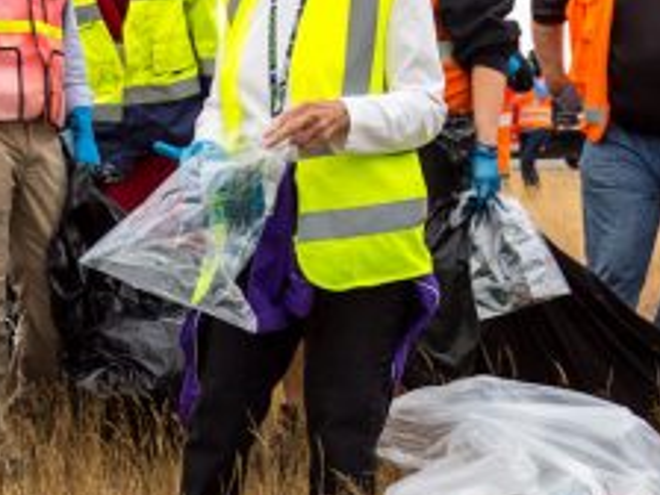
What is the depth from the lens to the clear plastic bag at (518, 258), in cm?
341.2
